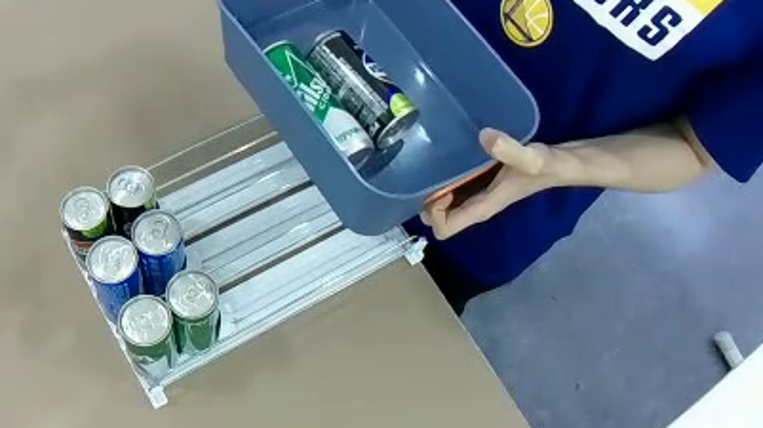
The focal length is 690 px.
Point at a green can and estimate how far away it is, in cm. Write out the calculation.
Position in the image: (193, 295)
Edge pixels: (174, 316), (218, 305)
Size in pixels = √((218 - 174)² + (316 - 305)²) = 45 px
Real size ≈ 4.4 cm
Distance = focal length × real size / size in pixels = 690 × 4.4 / 45 = 67.5 cm
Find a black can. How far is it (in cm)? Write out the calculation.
Position in the image: (366, 90)
Edge pixels: (319, 37), (403, 134)
Size in pixels = √((403 - 319)² + (134 - 37)²) = 128 px
Real size ≈ 11.8 cm
Distance = focal length × real size / size in pixels = 690 × 11.8 / 128 = 63.6 cm
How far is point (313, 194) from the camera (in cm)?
87.4
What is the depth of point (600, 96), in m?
0.631
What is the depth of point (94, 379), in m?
0.750
